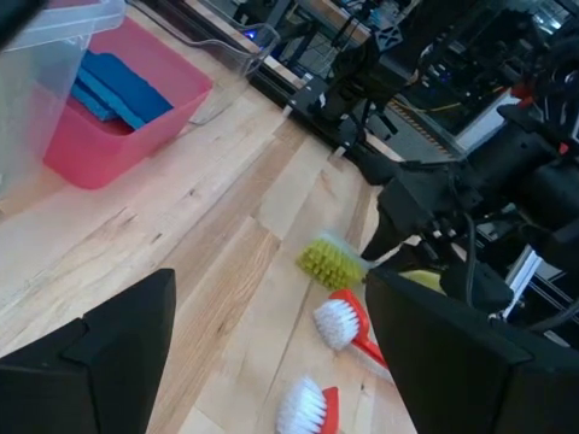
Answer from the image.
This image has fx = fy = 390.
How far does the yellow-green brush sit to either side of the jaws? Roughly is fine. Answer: 8 cm to the right
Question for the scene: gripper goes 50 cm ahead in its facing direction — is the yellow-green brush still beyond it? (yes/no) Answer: no
